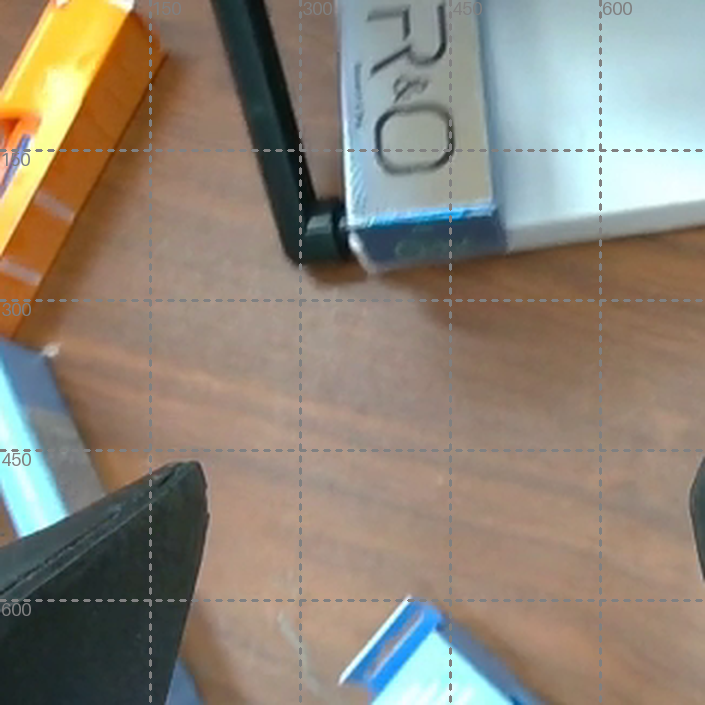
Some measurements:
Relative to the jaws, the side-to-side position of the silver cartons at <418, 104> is 1.0 cm left.
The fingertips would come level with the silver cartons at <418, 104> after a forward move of 15.7 cm.
